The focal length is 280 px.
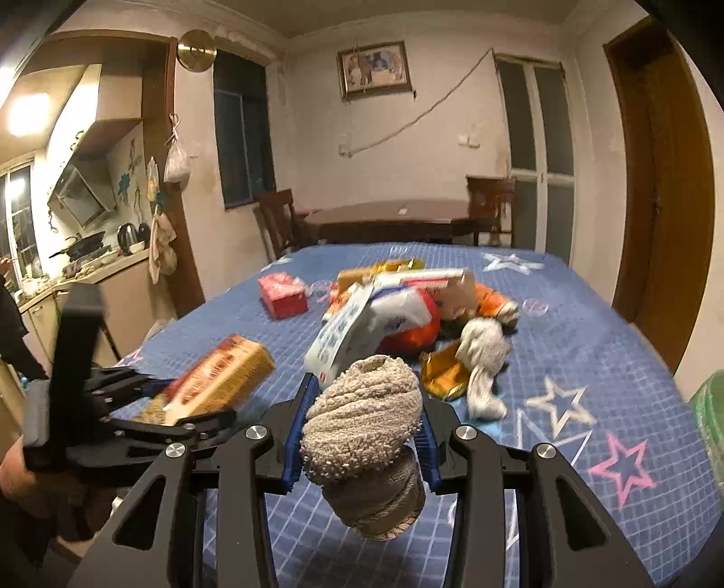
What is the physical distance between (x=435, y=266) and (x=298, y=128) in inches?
96.40

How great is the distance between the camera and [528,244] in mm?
2233

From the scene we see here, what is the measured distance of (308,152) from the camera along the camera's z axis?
230.3 cm

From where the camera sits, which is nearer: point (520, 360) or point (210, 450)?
point (210, 450)

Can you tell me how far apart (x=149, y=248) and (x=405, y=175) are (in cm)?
205.3

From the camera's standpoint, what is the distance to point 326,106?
2055 millimetres

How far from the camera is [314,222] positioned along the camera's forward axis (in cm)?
138.6

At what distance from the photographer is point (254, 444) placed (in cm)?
6.8

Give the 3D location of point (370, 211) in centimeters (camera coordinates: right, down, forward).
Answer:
(4.0, -56.2, 155.9)

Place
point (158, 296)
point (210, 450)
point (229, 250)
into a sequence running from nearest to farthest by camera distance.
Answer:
point (210, 450)
point (158, 296)
point (229, 250)

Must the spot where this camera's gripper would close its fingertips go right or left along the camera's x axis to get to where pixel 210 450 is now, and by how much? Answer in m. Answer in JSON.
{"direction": "left", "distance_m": 0.049}

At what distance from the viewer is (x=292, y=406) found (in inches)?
3.67

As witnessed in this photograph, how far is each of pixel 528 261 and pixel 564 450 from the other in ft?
1.636

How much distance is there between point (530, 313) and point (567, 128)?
2636 millimetres

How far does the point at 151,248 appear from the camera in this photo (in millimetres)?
1167

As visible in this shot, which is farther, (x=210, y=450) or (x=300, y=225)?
(x=300, y=225)

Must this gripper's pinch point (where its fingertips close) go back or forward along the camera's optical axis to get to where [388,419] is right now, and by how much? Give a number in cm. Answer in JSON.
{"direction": "back", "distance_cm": 4.6}

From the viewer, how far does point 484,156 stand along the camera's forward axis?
195.0 cm

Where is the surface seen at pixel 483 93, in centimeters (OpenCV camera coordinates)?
(102.7, -184.3, 168.3)

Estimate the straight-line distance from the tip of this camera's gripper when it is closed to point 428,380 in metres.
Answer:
0.118

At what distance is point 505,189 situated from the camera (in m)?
1.951

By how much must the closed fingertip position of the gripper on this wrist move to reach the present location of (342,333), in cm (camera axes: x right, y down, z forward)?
(-1.7, -1.6, 8.6)

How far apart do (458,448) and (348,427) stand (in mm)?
35

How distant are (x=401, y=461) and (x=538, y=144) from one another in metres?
2.760

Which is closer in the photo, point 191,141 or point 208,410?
point 208,410

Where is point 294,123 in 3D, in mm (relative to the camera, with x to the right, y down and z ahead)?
(-668, -1780, 2192)

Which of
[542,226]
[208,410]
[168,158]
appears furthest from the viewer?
[542,226]
